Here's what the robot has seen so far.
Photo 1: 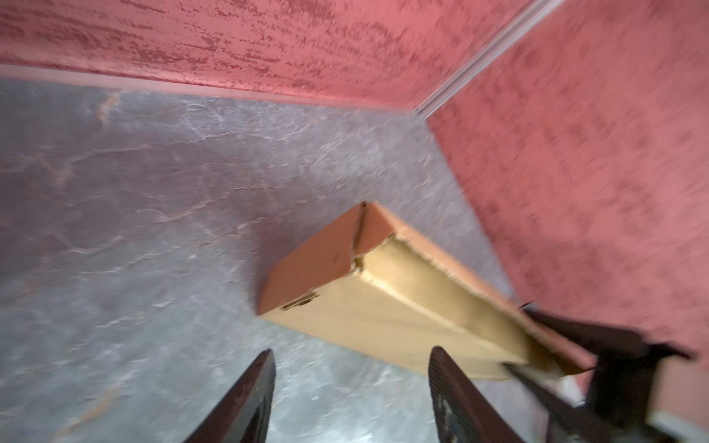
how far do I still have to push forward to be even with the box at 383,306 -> 70 millimetres
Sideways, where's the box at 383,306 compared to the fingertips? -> right 24 millimetres
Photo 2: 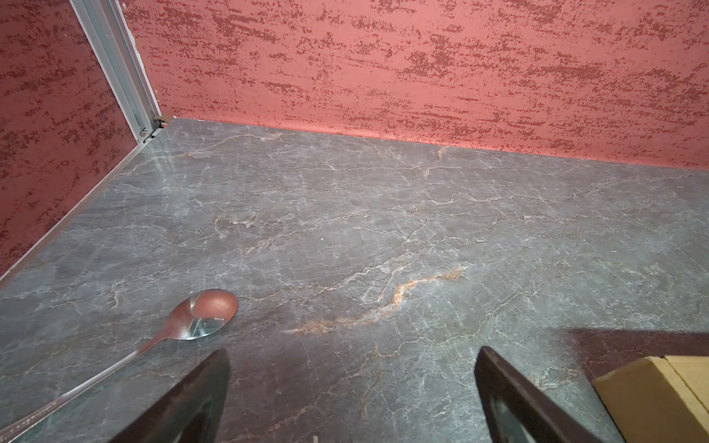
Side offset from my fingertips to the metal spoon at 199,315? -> left 111 millimetres
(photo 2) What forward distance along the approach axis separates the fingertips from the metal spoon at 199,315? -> 76 millimetres
